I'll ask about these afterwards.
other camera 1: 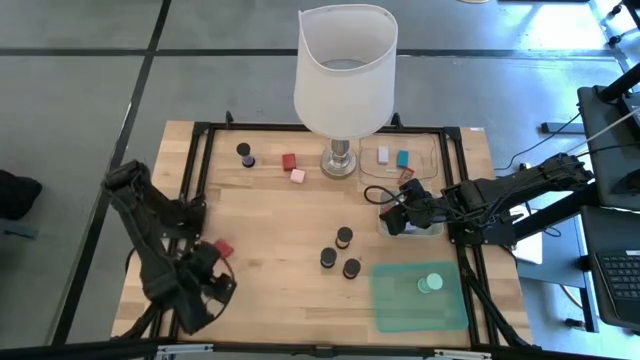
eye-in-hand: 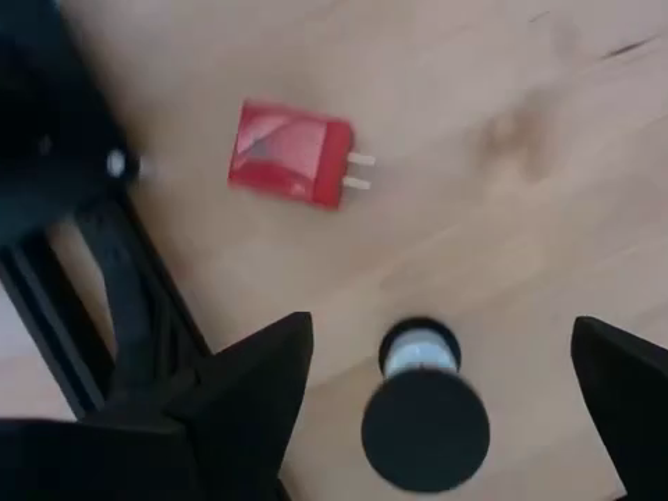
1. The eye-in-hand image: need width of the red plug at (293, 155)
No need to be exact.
From the image, the width of the red plug at (293, 155) is estimated at 59 mm.
